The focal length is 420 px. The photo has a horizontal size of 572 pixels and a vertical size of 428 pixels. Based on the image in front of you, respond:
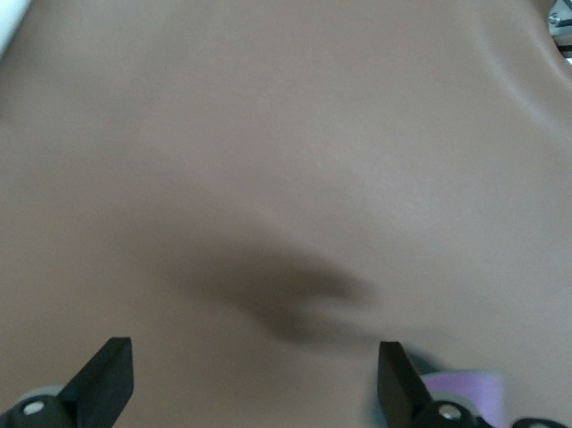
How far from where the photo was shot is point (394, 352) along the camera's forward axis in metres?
0.142

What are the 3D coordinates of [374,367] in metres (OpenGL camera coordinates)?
(0.123, -0.215, -0.587)

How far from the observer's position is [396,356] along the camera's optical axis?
135 mm

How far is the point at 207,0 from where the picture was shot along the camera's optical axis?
41.6 cm

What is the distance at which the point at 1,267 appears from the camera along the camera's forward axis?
1.511 ft

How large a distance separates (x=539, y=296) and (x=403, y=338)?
0.208 meters

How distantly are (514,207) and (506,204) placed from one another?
0.012 meters

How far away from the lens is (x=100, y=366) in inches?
5.36

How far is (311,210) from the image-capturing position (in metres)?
0.503

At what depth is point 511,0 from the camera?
464 millimetres

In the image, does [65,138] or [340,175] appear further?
[340,175]

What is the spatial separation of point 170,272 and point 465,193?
37.9cm

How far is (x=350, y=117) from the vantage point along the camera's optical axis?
477 mm

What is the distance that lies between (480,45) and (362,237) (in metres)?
0.263

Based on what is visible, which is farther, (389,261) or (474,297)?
(474,297)

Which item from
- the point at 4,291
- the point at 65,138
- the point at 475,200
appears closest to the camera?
the point at 65,138

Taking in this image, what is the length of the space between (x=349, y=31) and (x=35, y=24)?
1.041ft

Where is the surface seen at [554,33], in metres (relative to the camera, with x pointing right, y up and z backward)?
(0.309, 0.208, -0.475)

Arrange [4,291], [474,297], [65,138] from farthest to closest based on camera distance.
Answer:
[474,297] → [4,291] → [65,138]

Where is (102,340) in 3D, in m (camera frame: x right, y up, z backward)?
(-0.224, -0.155, -0.508)

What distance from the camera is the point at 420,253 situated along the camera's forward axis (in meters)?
0.545

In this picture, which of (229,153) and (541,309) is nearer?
(229,153)

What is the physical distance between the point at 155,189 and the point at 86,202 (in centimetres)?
7.6
